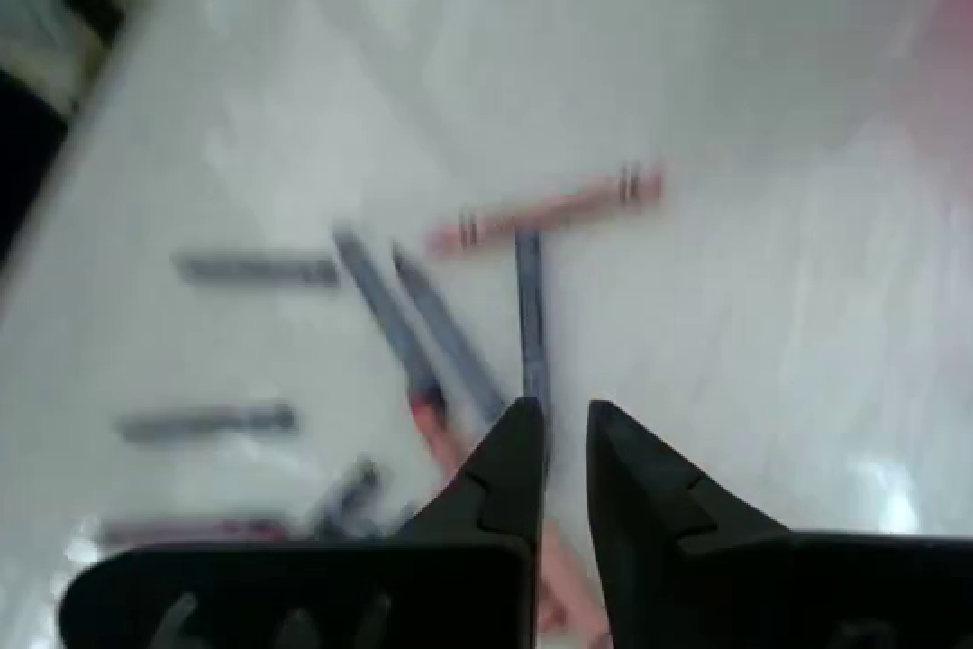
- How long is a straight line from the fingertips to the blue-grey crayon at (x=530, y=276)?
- It measures 0.129 m.
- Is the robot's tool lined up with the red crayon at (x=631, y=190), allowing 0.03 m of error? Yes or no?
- No.
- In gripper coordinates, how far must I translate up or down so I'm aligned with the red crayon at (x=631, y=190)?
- Move the gripper 0.025 m up.
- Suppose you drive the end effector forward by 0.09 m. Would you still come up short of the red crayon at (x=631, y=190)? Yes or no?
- Yes.
